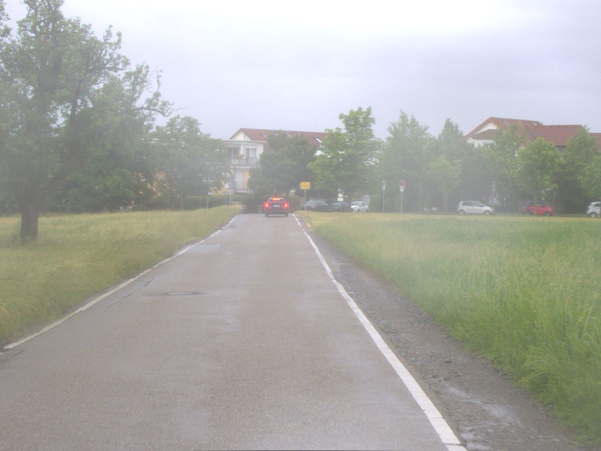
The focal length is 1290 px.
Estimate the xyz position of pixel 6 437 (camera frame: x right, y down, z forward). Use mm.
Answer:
(-1964, 1408, 8585)

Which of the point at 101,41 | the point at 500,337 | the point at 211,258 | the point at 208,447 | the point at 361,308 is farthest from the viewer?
the point at 101,41

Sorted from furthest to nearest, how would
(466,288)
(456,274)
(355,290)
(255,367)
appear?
(355,290)
(456,274)
(466,288)
(255,367)

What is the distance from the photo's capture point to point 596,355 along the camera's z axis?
10481 millimetres

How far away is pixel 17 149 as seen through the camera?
3864 centimetres

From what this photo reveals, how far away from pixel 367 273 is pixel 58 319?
10.7 metres

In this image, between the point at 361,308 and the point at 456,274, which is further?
the point at 456,274

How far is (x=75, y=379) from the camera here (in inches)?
451

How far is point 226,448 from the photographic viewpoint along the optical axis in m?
8.21

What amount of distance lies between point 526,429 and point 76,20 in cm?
3258

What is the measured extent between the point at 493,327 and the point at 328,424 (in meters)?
5.00

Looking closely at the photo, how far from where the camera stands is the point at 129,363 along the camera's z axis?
41.1 ft

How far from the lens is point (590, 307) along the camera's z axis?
13.5 meters

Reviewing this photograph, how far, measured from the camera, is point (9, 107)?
1499 inches

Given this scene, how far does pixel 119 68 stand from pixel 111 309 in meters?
22.0

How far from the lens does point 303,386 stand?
36.0 ft

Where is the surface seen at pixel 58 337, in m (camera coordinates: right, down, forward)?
(-2.90, 1.33, 15.41)

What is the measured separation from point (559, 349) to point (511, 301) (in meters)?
3.32

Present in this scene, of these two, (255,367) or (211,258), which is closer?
(255,367)

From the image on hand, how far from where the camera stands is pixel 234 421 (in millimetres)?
9309

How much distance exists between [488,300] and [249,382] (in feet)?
17.2

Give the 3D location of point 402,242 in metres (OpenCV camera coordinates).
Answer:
(2.66, 0.43, 33.70)

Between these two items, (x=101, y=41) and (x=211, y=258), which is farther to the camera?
(x=101, y=41)
